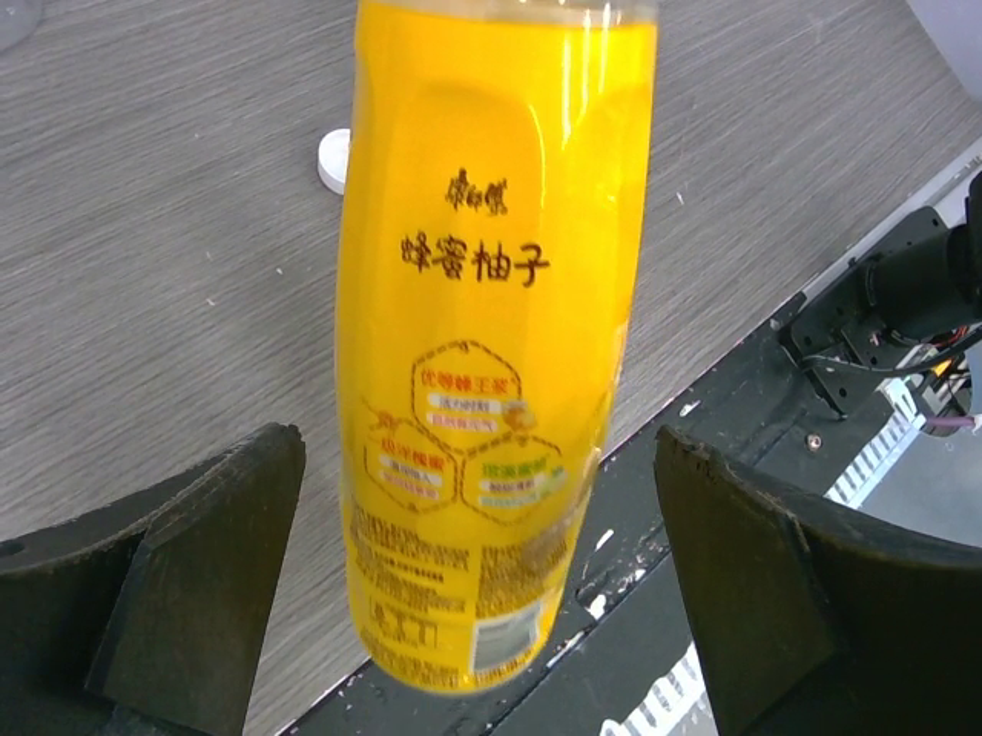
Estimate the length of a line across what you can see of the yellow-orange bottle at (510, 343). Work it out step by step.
True size ~ 5.6 cm
Endpoints: (337, 331), (621, 352)
Size in pixels = sqrt((621 - 337)**2 + (352 - 331)**2) = 285 px
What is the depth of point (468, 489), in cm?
12.1
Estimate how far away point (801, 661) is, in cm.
8.0
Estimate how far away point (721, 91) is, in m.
0.421
